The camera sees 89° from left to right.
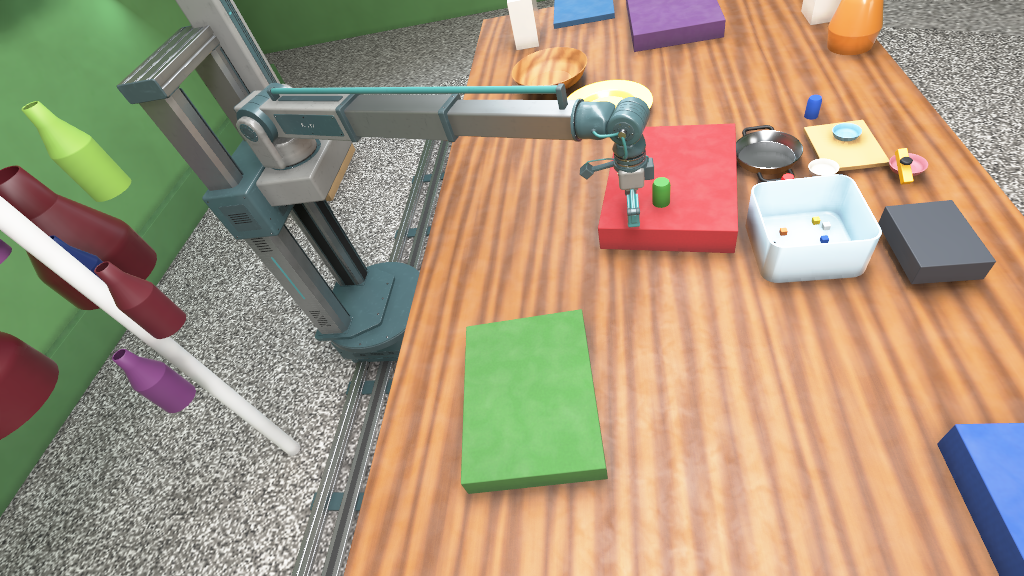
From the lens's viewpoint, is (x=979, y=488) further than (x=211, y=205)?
No

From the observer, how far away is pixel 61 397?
2.310 meters

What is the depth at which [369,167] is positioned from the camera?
10.370 feet

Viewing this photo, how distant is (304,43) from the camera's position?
184.01 inches

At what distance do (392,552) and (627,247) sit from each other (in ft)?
2.626

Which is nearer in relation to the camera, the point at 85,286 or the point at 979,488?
the point at 979,488

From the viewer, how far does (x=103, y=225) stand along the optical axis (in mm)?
1464

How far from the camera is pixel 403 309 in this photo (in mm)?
2005

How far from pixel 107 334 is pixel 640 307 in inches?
104.98

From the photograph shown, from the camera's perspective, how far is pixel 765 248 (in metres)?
1.050

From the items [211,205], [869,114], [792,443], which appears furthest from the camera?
[211,205]

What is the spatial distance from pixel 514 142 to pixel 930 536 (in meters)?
1.333

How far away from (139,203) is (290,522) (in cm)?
205.9

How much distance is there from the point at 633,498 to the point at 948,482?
470 mm

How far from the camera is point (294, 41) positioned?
4.667 metres

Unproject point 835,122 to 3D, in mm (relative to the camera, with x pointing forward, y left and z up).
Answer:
(1375, -855, 437)

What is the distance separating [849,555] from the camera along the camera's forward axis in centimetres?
75.7

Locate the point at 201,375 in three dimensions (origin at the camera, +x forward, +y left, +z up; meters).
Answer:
(1.550, 0.925, -0.261)

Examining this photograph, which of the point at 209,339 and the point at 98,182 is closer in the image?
the point at 98,182

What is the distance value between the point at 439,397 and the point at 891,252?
38.70 inches

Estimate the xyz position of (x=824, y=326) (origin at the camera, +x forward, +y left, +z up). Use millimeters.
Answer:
(1001, -601, -74)

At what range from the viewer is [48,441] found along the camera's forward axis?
224.5 cm

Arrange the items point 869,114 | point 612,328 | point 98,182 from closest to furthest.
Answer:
1. point 612,328
2. point 98,182
3. point 869,114
